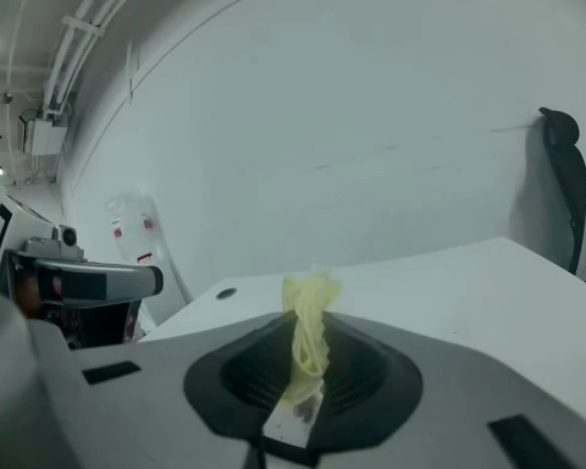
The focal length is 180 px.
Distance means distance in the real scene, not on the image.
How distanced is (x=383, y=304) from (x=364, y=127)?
59.5cm

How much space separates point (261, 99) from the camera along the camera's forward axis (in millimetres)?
671

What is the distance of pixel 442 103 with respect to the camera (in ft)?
1.441

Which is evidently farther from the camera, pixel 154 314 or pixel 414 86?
pixel 154 314

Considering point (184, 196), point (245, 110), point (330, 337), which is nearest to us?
point (330, 337)

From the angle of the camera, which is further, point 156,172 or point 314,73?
point 156,172

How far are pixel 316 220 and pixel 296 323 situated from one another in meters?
0.654

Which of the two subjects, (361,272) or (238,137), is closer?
(361,272)

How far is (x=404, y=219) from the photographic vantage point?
0.615 m

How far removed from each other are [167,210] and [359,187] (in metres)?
1.122

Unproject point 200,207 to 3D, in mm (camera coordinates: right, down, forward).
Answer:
(-496, -140, 943)

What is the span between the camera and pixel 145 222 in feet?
3.581

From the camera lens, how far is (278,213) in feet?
2.591

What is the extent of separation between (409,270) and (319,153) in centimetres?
52.2

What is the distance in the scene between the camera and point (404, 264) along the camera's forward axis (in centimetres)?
38.9

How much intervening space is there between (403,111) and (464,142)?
10.12 inches

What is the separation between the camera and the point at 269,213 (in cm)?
80.7

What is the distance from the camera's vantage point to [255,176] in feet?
2.561

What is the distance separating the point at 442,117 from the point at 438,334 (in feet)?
2.295

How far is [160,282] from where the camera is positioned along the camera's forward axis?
13.4 cm

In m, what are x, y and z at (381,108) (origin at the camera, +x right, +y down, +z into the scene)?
(0.313, -0.457, 0.531)

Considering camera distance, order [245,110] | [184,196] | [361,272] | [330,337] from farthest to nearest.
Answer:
1. [184,196]
2. [245,110]
3. [361,272]
4. [330,337]

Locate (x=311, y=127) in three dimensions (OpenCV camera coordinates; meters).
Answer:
(0.067, -0.412, 0.640)
